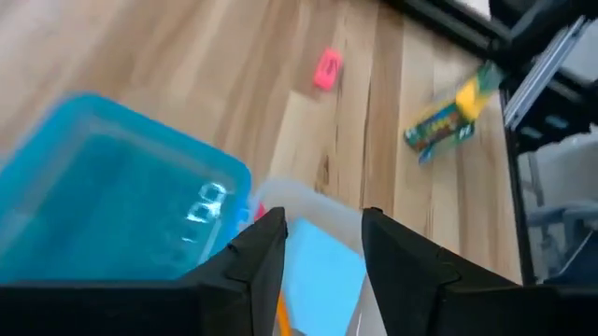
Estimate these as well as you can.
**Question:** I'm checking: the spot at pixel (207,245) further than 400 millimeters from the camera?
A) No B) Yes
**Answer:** A)

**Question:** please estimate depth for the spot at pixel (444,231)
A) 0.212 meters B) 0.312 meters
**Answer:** B)

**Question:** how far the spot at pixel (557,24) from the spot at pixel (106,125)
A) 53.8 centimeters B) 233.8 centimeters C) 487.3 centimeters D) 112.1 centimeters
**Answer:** A)

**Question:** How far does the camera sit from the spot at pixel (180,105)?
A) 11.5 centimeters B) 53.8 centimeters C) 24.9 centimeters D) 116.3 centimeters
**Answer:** C)

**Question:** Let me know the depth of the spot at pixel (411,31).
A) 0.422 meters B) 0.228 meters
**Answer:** A)

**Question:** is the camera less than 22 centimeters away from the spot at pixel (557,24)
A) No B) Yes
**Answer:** A)

